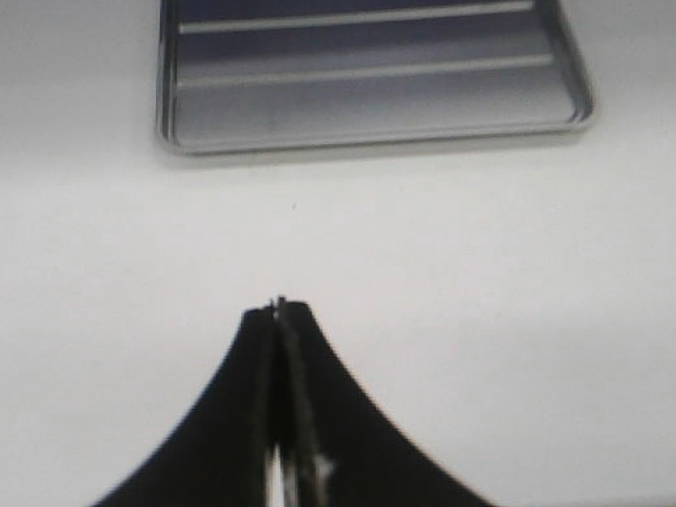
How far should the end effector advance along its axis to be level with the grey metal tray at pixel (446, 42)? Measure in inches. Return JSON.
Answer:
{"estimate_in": 11.2}
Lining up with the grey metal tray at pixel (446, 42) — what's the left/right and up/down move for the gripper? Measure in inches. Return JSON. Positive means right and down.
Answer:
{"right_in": 3.9, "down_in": -0.5}
